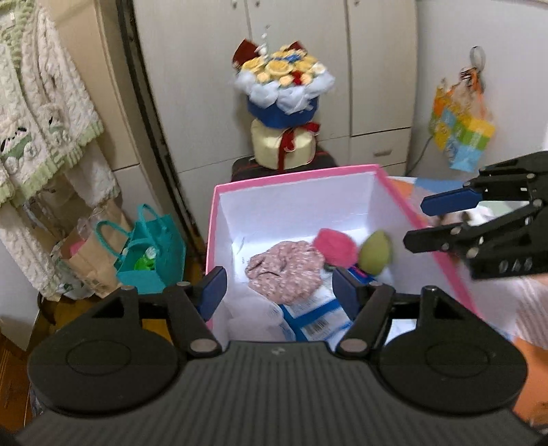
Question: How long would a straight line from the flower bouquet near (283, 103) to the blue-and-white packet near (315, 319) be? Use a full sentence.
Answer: The vector from the flower bouquet near (283, 103) to the blue-and-white packet near (315, 319) has a length of 0.495 meters.

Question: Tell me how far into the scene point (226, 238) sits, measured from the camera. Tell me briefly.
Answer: The distance between the lens and point (226, 238) is 0.309 meters.

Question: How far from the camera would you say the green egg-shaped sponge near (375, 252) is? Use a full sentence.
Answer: Looking through the camera, the green egg-shaped sponge near (375, 252) is about 0.287 meters away.

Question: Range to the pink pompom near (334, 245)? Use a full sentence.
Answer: From the lens, the pink pompom near (334, 245) is about 0.284 meters away.

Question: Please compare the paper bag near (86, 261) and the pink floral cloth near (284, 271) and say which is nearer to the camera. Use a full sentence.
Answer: Of the paper bag near (86, 261) and the pink floral cloth near (284, 271), the one in front from the camera's view is the pink floral cloth.

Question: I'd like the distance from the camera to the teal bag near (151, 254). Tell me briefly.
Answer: The depth of the teal bag near (151, 254) is 0.828 meters.

